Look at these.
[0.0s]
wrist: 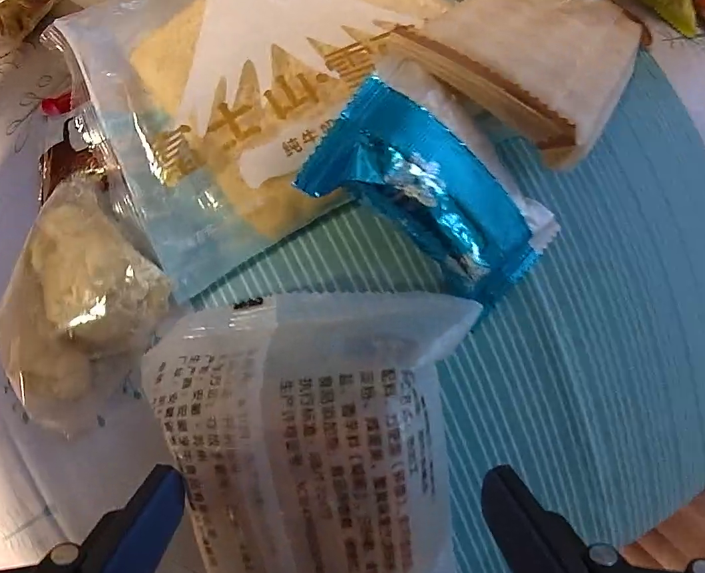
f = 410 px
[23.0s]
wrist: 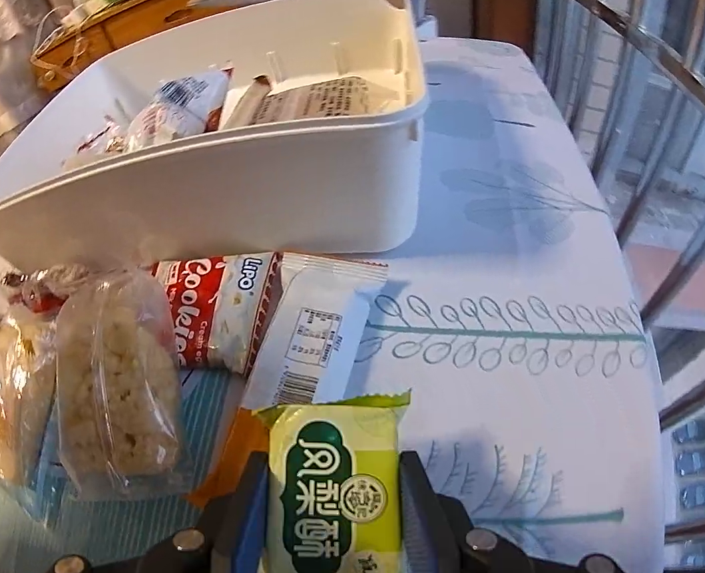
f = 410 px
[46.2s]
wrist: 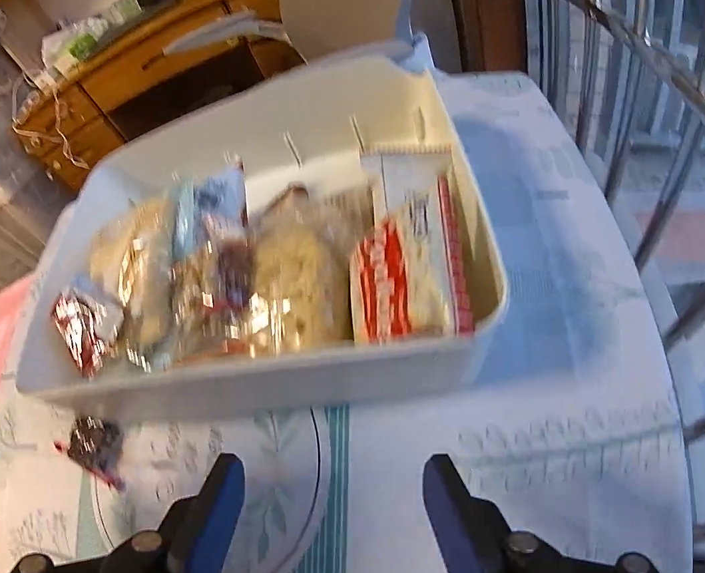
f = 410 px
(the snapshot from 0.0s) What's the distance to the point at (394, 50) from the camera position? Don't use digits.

Ten centimetres

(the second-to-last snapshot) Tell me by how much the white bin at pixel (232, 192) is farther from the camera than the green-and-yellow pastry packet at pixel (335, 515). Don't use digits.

Eight centimetres

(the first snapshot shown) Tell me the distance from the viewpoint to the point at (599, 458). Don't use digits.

Twelve centimetres

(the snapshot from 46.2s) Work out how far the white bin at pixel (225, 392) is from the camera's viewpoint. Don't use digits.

Twenty centimetres

